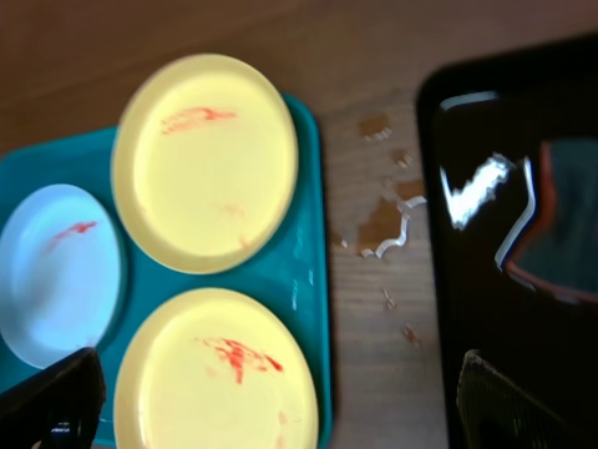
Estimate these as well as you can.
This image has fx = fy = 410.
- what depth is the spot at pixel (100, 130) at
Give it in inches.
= 16.1
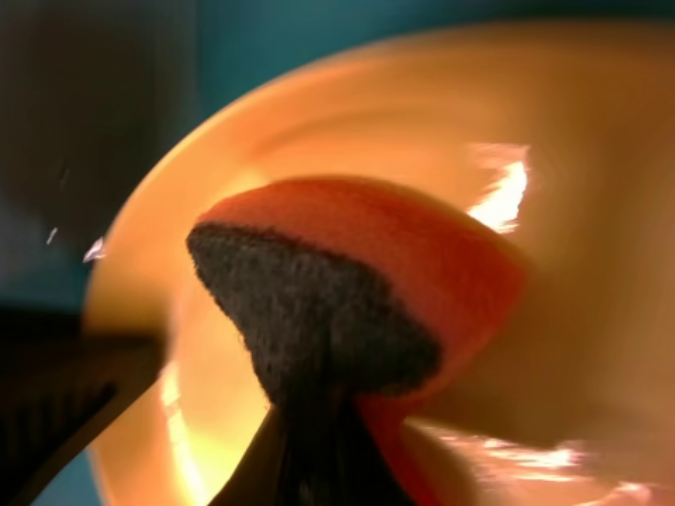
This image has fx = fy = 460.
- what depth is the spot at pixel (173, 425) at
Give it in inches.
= 5.0
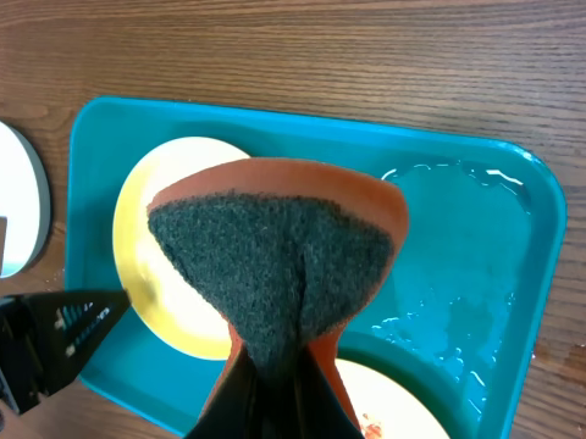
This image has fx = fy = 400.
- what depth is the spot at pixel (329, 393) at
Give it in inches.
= 2.6
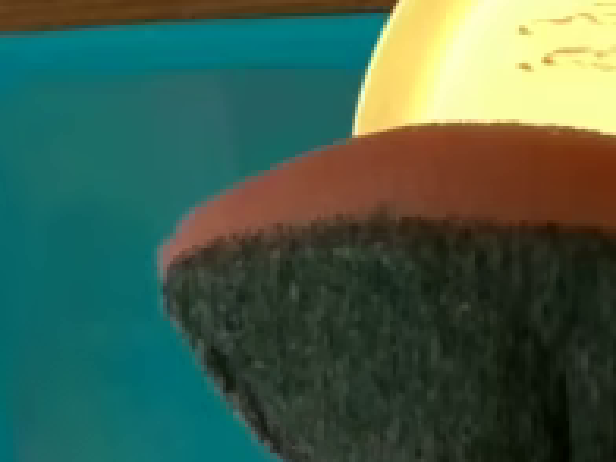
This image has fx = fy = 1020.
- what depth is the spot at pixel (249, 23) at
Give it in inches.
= 13.7
